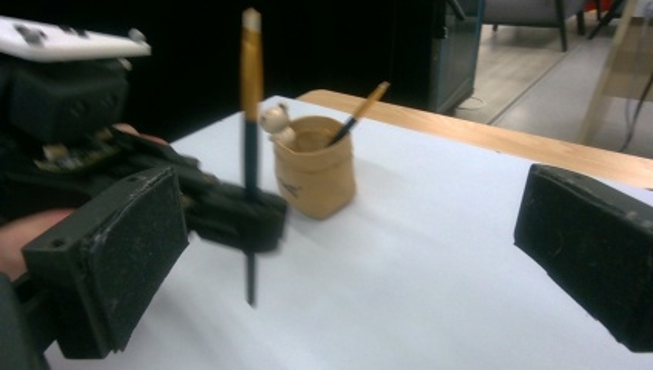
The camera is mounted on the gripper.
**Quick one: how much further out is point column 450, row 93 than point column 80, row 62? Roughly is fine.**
The range offset of point column 450, row 93 beyond point column 80, row 62 is 1.67 meters.

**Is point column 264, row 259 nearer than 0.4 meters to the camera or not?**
yes

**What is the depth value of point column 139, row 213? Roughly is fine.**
The depth of point column 139, row 213 is 0.07 meters.

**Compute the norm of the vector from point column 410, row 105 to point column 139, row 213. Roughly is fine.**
Taking depth into account, point column 410, row 105 and point column 139, row 213 are 1.57 meters apart.

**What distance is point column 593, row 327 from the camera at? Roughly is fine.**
Looking through the camera, point column 593, row 327 is about 0.21 meters away.

